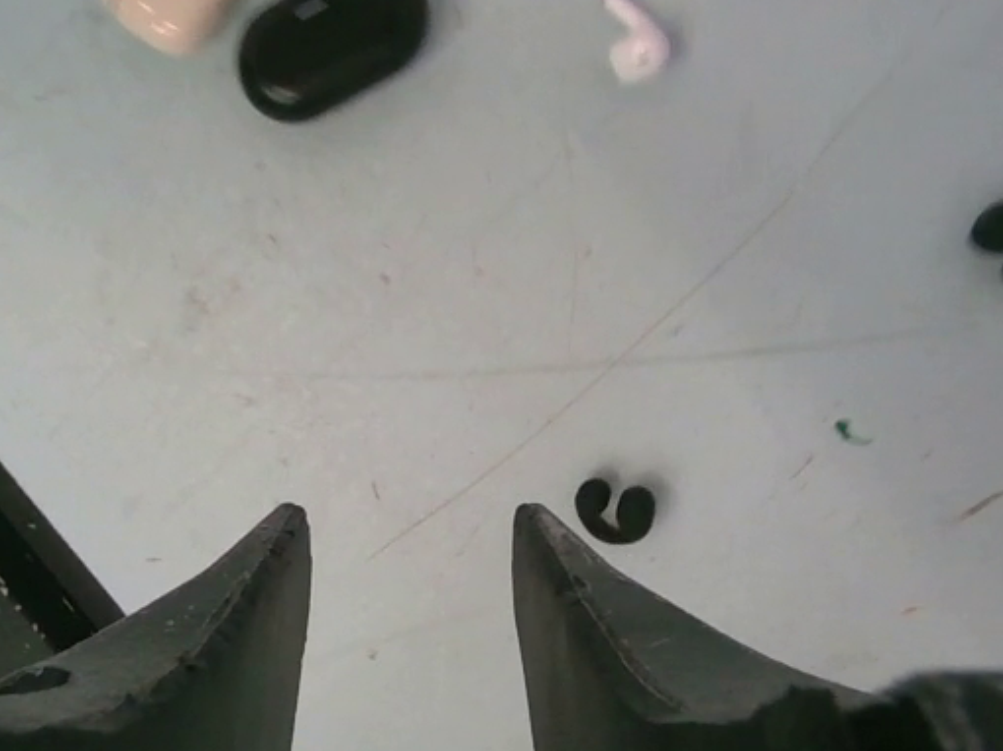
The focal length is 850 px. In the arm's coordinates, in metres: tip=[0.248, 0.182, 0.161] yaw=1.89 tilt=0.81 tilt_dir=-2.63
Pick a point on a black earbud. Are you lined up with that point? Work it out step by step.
Black earbud: at (628, 510)
Going straight down, the gripper lands at: (497, 426)
Gap right in the image ≈ 0.044 m
Gap up in the image ≈ -0.027 m
Image right, in the arm's axes = (cos(yaw), sin(yaw)) = (cos(1.89), sin(1.89)) = (-0.314, 0.949)
Image up, in the arm's axes = (-sin(yaw), cos(yaw)) = (-0.949, -0.314)
Move = gap right · image right + gap up · image up = 0.044 · (-0.314, 0.949) + (-0.027) · (-0.949, -0.314) = (0.012, 0.050) m
Target = tip + move = (0.248, 0.182) + (0.012, 0.050) = (0.260, 0.232) m
Distance to move = √(0.012² + 0.050²) = 0.051 m
Lined up (within 0.02 m)? 0.051 ≥ 0.02, so no
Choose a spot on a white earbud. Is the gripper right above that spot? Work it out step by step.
White earbud: at (636, 36)
Going straight down, the gripper lands at: (497, 426)
Gap right in the image ≈ 0.045 m
Gap up in the image ≈ 0.126 m
Image right, in the arm's axes = (cos(yaw), sin(yaw)) = (cos(1.89), sin(1.89)) = (-0.314, 0.949)
Image up, in the arm's axes = (-sin(yaw), cos(yaw)) = (-0.949, -0.314)
Move = gap right · image right + gap up · image up = 0.045 · (-0.314, 0.949) + 0.126 · (-0.949, -0.314) = (-0.134, 0.003) m
Target = tip + move = (0.248, 0.182) + (-0.134, 0.003) = (0.114, 0.185) m
Distance to move = √((-0.134)² + 0.003²) = 0.134 m
Lined up (within 0.02 m)? 0.134 ≥ 0.02, so no
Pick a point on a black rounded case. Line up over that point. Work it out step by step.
Black rounded case: at (333, 36)
Going straight down, the gripper lands at: (497, 426)
Gap right in the image ≈ -0.049 m
Gap up in the image ≈ 0.127 m
Image right, in the arm's axes = (cos(yaw), sin(yaw)) = (cos(1.89), sin(1.89)) = (-0.314, 0.949)
Image up, in the arm's axes = (-sin(yaw), cos(yaw)) = (-0.949, -0.314)
Move = gap right · image right + gap up · image up = -0.049 · (-0.314, 0.949) + 0.127 · (-0.949, -0.314) = (-0.105, -0.086) m
Target = tip + move = (0.248, 0.182) + (-0.105, -0.086) = (0.143, 0.096) m
Distance to move = √((-0.105)² + (-0.086)²) = 0.136 m
Already lined up (within 0.02 m)? 0.136 ≥ 0.02, so no
